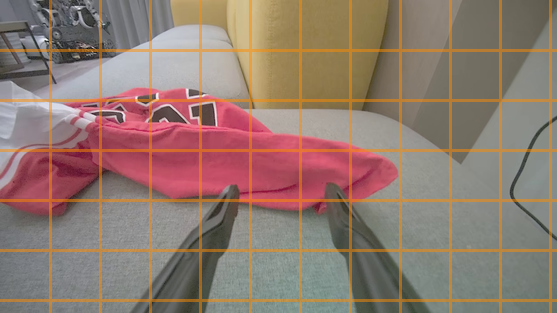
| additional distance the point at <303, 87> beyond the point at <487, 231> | 13.1 inches |
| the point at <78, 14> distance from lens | 90.6 inches |
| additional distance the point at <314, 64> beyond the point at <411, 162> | 8.5 inches |
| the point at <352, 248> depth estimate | 3.0 inches |
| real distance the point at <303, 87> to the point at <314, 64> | 2.3 inches |
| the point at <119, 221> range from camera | 7.1 inches |
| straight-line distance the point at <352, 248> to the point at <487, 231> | 8.9 inches |
